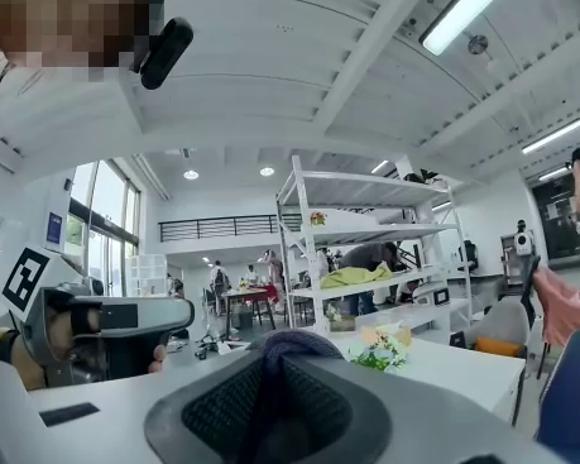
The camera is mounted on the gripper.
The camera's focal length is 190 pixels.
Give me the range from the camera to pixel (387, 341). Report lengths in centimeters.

Roughly 46.7 centimeters from the viewpoint.

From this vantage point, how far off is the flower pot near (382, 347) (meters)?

Roughly 0.462 meters.

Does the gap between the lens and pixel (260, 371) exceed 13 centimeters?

No

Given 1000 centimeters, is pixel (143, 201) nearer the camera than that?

Yes

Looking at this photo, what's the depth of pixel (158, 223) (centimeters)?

Depth: 645.1 centimeters.

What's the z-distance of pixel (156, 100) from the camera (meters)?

Close to 1.471 meters.

